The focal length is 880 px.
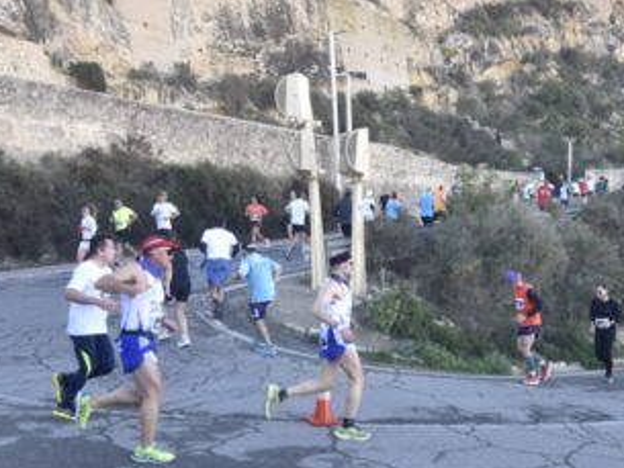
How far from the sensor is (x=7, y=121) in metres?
26.9

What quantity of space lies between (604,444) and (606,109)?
72.1 m

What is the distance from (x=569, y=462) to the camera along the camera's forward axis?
284 inches

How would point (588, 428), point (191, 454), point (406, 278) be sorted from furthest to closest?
point (406, 278) → point (588, 428) → point (191, 454)

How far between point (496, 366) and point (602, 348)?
6.24ft

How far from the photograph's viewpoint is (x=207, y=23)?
4728cm

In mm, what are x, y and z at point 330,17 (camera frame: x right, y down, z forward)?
(1294, -13728, 57142)

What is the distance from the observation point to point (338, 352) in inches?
302

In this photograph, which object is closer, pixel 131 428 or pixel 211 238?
pixel 131 428

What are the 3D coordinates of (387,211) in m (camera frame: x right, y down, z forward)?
(2.32, -0.66, 26.63)

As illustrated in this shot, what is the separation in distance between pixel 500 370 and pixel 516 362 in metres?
1.92

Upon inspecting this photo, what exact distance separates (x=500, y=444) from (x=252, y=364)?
173 inches

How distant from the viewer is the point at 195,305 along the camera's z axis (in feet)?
52.9

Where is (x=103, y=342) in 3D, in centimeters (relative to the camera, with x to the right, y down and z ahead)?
(-166, 88, 726)

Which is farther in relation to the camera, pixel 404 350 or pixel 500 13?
pixel 500 13

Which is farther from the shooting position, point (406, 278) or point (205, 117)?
point (205, 117)

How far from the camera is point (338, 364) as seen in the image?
7747mm

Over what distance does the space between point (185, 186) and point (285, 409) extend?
2202cm

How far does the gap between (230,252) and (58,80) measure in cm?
2511

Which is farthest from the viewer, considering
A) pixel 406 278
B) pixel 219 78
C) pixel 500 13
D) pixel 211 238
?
pixel 500 13

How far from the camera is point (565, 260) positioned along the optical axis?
22.6m

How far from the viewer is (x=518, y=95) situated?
72796 millimetres

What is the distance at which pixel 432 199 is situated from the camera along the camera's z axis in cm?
2592
